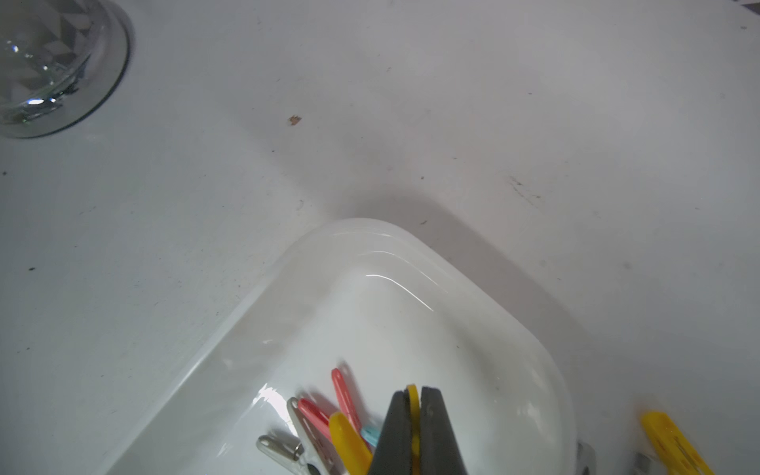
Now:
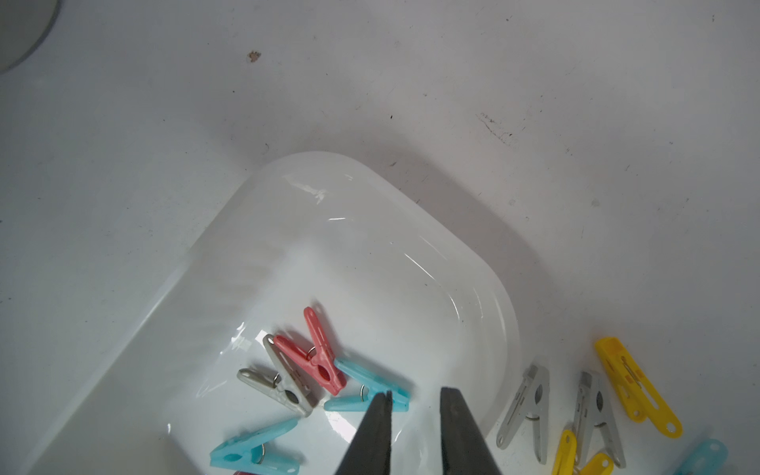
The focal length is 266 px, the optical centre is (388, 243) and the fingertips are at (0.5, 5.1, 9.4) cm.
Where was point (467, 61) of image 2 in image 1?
[493, 128]
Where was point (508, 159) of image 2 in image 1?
[537, 221]
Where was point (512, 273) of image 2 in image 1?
[548, 336]
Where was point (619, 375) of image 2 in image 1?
[673, 457]
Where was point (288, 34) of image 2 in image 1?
[327, 101]
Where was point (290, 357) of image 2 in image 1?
[313, 424]
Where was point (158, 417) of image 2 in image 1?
out of view
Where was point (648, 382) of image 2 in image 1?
[707, 468]
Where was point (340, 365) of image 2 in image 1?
[367, 436]
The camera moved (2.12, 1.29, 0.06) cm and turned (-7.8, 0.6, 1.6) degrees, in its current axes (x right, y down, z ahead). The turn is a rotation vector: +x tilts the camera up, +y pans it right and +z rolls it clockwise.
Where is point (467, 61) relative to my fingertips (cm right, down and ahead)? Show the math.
In image 1: (493, 128)
Lens distortion: small
With the camera's turn undone = (493, 128) rotated by (7.8, -0.6, -1.6) degrees = (493, 79)
Disparity in x = 493 − 467 = 26 px
Pixels from centre = 493 − 388 = 105 px
Depth = (focal length × move right − pixels from centre × move ahead) / disparity = (266 × 2.12 − 105 × 0.06) / 26 = (563.92 − 6.3) / 26 = 557.62 / 26 = 21.4 cm
Right of the camera ≈ 6.4 cm
Down from the camera ≈ -13.6 cm
From the fingertips = (right, down, depth) − fingertips = (6.4, -13.6, 21.4) − (0.5, 5.1, 9.4) = (5.9, -18.7, 12.0) cm
Between the fingers? no
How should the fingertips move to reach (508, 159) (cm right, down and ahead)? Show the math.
In image 1: (537, 221)
Lens distortion: small
With the camera's turn undone = (537, 221) rotated by (7.8, -0.6, -1.6) degrees = (535, 180)
Disparity in x = 535 − 508 = 27 px
Pixels from centre = 535 − 388 = 147 px
Depth = (focal length × move right − pixels from centre × move ahead) / disparity = (266 × 2.12 − 147 × 0.06) / 27 = (563.92 − 8.82) / 27 = 555.1 / 27 = 20.6 cm
Right of the camera ≈ 9.3 cm
Down from the camera ≈ -6.1 cm
From the fingertips = (right, down, depth) − fingertips = (9.3, -6.1, 20.6) − (0.5, 5.1, 9.4) = (8.8, -11.2, 11.2) cm
Between the fingers? no
